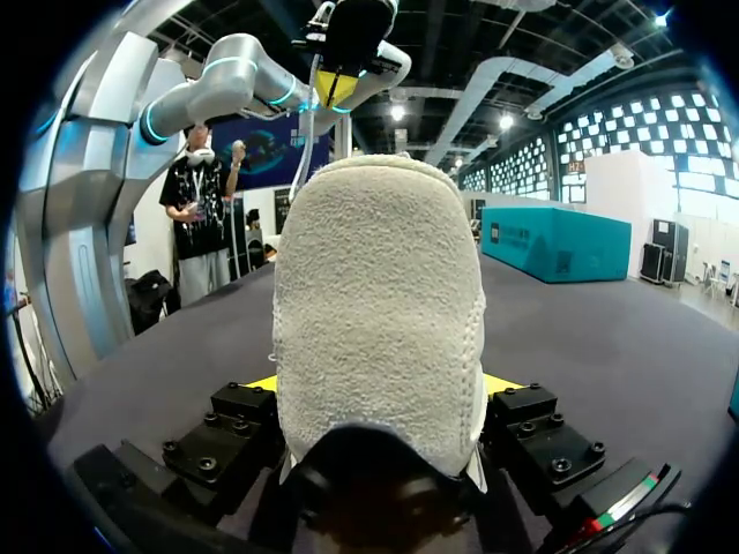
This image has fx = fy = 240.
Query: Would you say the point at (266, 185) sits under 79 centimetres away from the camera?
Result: No
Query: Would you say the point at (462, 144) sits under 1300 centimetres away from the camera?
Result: Yes
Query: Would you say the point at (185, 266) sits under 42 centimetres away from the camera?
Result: No
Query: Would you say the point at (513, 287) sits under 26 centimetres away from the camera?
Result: No
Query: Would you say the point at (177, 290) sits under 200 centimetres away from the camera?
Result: Yes
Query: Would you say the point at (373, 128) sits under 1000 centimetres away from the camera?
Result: Yes
